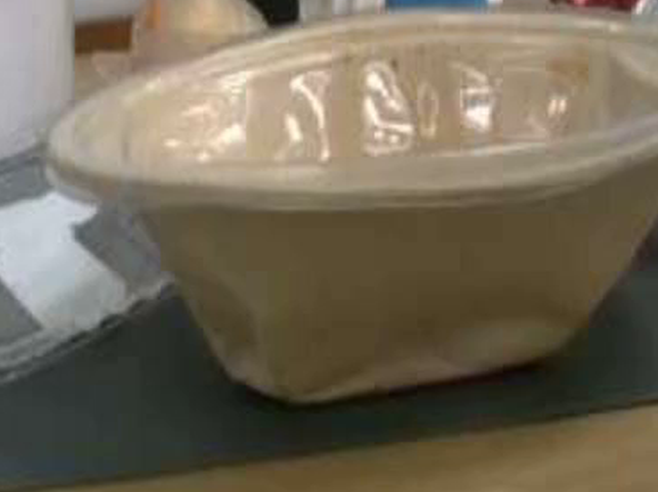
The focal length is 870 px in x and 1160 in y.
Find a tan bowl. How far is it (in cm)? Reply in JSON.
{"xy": [391, 186], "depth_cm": 18.5}
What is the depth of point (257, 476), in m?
0.220
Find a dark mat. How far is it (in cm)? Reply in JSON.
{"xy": [496, 403], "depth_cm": 23.6}
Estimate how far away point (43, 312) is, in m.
0.295
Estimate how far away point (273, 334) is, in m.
0.223
